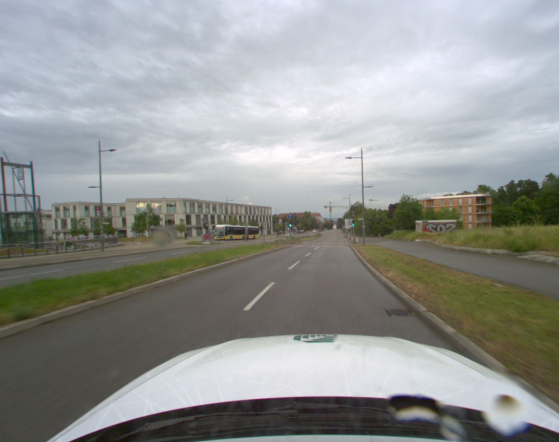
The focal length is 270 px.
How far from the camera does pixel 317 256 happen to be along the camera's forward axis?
53.5 ft

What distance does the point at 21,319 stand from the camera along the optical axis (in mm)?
5006

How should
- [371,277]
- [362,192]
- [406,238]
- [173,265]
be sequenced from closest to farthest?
[371,277] < [173,265] < [362,192] < [406,238]

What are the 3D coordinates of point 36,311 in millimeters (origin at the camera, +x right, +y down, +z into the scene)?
(-4175, 1570, 5239)

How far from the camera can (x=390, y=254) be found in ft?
47.3

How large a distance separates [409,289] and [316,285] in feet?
8.18

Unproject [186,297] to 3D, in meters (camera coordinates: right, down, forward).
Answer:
(-2.14, 1.77, 6.63)

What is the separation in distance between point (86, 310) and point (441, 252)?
15054 mm

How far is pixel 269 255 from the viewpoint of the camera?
58.3 ft

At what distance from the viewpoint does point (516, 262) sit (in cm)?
869

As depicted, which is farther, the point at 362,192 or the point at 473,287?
the point at 362,192

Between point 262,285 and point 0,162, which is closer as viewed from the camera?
point 262,285

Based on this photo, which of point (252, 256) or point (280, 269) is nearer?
point (280, 269)

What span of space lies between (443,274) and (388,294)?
2.65 m

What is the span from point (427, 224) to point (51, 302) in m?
41.6

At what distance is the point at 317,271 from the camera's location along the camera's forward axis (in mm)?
10164

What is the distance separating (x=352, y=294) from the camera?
20.8 ft

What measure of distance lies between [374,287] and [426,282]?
1.42 metres

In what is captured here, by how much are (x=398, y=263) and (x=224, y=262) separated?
7885mm

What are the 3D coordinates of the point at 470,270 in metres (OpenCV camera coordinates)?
(6.06, 1.55, 7.85)

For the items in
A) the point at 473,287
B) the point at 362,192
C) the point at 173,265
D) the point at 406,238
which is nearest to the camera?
the point at 473,287

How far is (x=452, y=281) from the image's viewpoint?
6.58 metres

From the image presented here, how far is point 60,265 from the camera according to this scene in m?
15.6
